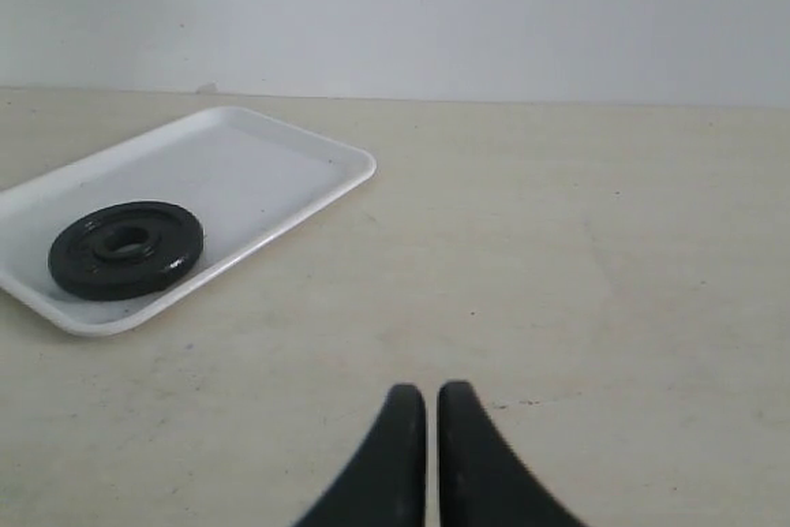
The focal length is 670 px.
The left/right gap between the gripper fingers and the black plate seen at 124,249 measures 0.200 meters left.
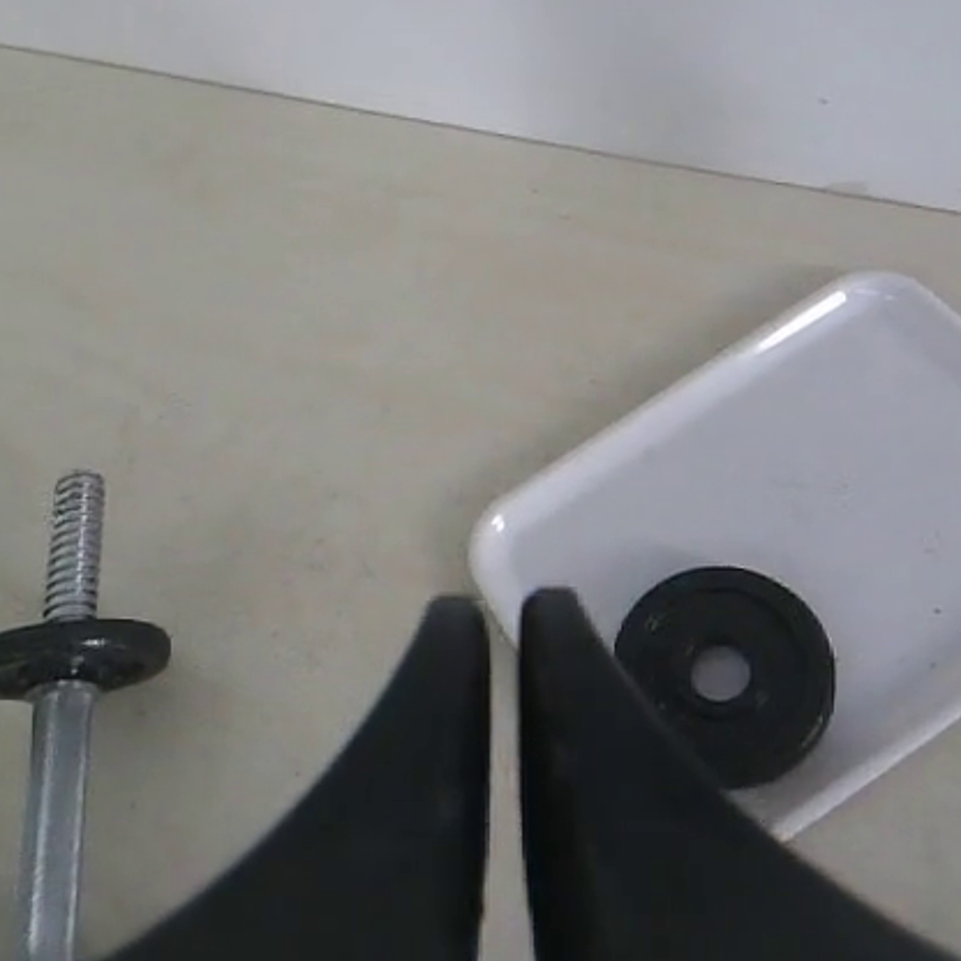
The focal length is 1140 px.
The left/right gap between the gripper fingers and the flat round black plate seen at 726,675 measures 0.103 meters right.
